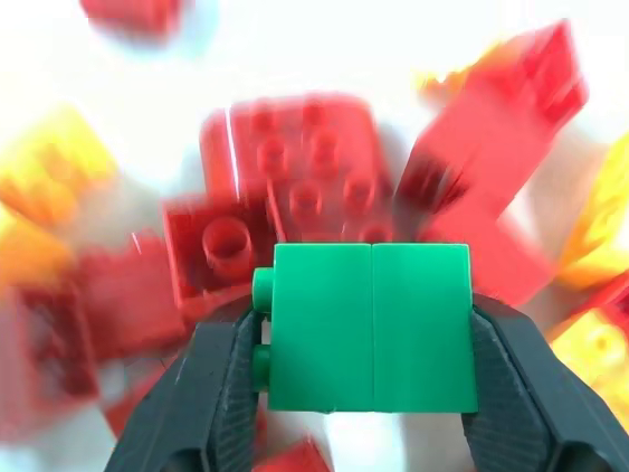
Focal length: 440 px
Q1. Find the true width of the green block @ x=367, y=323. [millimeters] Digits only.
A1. 19

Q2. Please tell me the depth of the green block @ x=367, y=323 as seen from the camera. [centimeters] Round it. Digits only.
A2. 9

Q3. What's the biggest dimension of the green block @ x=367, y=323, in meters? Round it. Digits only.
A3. 0.03

